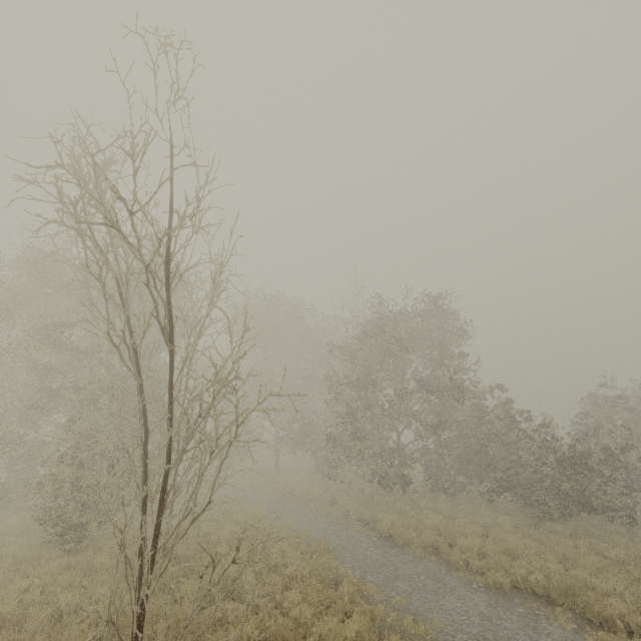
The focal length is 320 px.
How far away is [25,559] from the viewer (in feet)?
32.6

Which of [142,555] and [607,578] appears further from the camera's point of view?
[607,578]

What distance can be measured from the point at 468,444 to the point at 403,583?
12.1 meters

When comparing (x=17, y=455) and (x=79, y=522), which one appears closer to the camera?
(x=79, y=522)

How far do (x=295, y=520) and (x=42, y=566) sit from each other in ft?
31.5

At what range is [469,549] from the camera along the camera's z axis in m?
11.1

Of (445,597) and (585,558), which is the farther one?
(585,558)

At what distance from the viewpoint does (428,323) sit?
64.2 feet

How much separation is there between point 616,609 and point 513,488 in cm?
897

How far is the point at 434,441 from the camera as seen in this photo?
58.1 ft

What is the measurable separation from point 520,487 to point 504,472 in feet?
3.27

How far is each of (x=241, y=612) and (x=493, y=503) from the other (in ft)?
51.1

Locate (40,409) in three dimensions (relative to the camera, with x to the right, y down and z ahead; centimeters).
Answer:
(-1142, 362, 1308)

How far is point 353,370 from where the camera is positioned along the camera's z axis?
19.7m

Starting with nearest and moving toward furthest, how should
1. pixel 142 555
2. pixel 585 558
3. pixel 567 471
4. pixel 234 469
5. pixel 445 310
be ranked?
pixel 142 555 < pixel 585 558 < pixel 567 471 < pixel 445 310 < pixel 234 469

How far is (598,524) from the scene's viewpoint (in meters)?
13.7

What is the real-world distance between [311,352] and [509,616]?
72.2 ft

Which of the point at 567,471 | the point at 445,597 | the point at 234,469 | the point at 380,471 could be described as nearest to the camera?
the point at 445,597

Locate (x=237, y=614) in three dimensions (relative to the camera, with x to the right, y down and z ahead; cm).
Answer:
(-199, 707, 770)

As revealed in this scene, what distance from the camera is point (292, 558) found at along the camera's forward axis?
1010cm

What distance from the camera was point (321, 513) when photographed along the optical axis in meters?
16.6

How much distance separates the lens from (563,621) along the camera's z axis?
7395mm

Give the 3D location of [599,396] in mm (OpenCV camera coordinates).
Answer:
(21336, 5784, 24516)
